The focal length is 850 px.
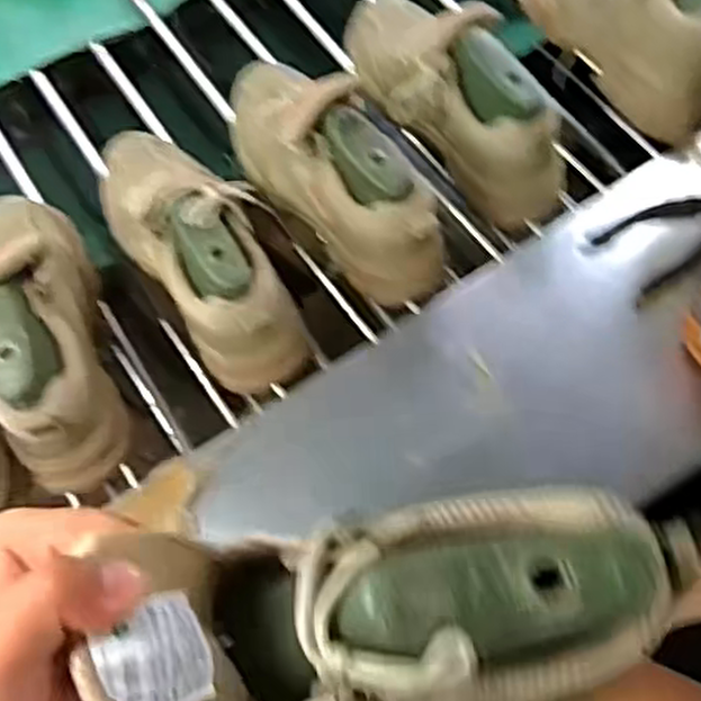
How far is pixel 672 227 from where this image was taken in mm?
760

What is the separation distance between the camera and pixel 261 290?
666 millimetres

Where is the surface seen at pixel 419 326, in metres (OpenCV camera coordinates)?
(0.059, -0.020, 0.729)

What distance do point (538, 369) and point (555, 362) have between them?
0.016 m

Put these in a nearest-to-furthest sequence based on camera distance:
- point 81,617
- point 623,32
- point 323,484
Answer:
point 81,617, point 323,484, point 623,32

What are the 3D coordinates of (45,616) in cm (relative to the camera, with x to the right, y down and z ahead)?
(-8.8, 7.7, 24.5)

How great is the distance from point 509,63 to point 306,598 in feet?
1.898

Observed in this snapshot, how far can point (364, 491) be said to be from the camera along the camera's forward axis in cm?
66.8

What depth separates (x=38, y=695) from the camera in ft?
0.839

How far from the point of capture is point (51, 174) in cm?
129.1

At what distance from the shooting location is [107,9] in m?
0.990

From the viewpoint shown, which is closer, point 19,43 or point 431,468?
point 431,468

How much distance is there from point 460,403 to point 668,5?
43.6 cm

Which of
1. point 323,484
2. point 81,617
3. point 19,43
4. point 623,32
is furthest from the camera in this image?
point 19,43

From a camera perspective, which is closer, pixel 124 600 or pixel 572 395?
pixel 124 600

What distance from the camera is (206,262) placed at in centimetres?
66.6

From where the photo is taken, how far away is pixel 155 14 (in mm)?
1003

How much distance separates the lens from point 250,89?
0.845 metres

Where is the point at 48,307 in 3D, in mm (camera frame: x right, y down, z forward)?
(-243, -34, 695)

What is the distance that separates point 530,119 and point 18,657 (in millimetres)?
605

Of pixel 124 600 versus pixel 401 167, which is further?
pixel 401 167

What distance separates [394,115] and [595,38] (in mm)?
229

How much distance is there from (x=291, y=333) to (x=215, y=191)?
0.132 m
